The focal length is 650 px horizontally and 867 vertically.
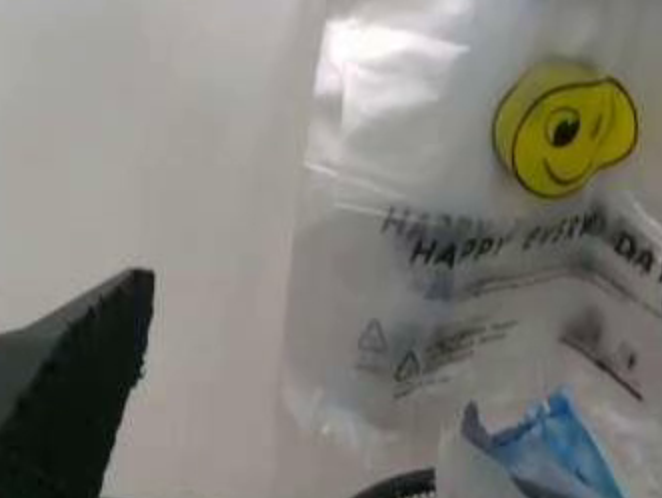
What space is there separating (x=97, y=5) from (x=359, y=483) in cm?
34.0

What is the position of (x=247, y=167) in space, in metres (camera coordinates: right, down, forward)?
(-0.053, -0.039, 0.427)

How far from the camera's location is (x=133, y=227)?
1.437ft

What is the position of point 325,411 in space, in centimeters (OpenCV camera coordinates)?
(-0.3, 7.8, 41.5)

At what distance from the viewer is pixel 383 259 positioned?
0.393m

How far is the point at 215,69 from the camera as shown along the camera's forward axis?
402 millimetres

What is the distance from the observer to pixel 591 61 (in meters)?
0.389

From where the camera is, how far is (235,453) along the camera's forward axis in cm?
52.3

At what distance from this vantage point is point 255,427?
0.513 m

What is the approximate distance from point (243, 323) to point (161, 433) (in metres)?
0.102

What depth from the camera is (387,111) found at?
369 millimetres

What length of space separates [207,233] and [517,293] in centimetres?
21.5

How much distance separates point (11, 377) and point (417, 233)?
31.7 centimetres

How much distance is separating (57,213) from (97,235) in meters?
0.026

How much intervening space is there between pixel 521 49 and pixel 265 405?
274 mm

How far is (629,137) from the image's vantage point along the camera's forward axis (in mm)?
419

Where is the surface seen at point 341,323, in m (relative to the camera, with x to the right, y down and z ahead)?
(0.007, 0.035, 0.403)

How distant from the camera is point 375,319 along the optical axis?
1.330 feet
